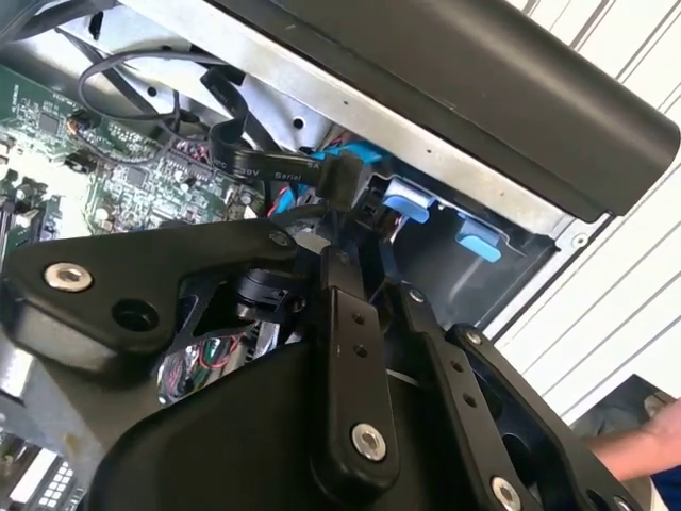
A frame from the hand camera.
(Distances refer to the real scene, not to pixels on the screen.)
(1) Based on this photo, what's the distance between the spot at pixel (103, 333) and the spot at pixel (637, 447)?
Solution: 0.763 m
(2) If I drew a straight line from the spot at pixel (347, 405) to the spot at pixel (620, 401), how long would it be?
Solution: 0.818 m
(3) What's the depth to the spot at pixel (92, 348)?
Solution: 0.063 m
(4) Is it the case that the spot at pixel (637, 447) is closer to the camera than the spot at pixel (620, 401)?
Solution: Yes
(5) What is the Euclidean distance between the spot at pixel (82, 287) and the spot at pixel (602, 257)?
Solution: 0.369 m
